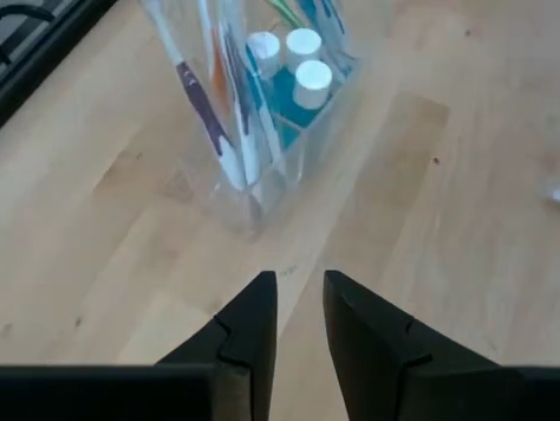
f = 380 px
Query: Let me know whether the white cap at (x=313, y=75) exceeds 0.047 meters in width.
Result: nope
